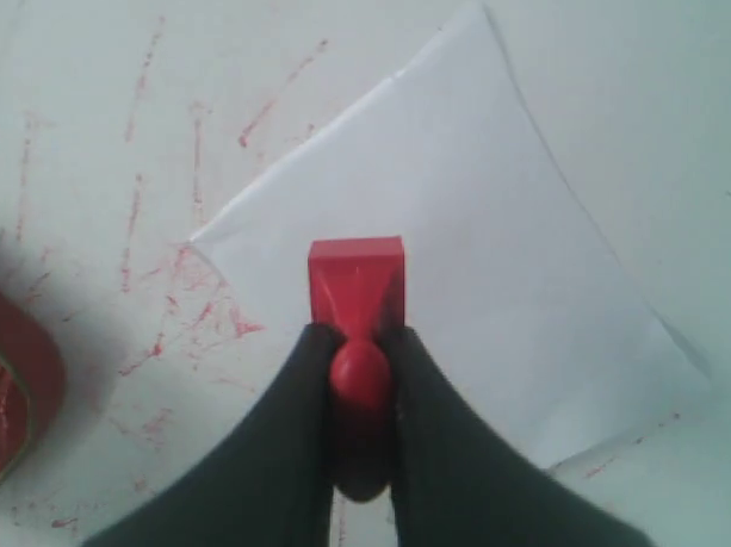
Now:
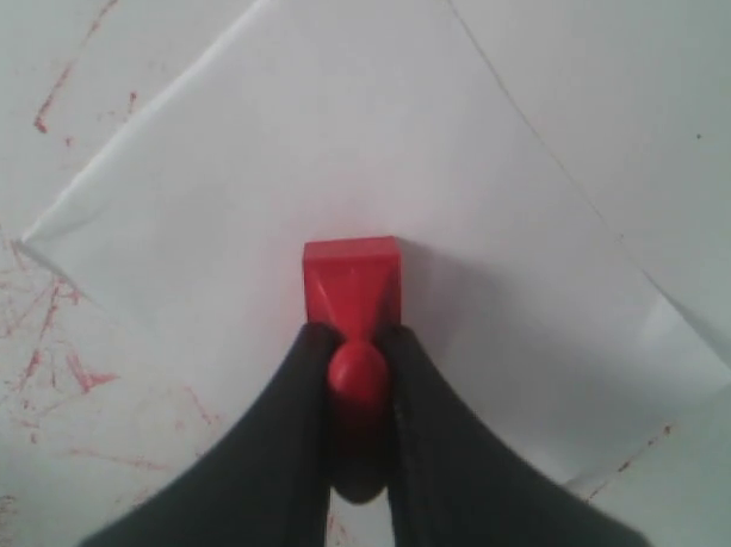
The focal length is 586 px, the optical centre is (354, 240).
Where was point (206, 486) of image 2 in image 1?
on the gripper
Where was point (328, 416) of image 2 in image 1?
on the gripper
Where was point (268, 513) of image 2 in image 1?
on the gripper
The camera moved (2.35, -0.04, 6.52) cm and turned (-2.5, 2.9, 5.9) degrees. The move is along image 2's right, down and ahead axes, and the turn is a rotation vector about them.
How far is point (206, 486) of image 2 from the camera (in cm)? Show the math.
Match in image 1: it moves with the camera, so can't triangulate
Depth ≈ 7.0 cm
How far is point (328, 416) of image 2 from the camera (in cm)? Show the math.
Match in image 1: it moves with the camera, so can't triangulate
Depth ≈ 10.1 cm
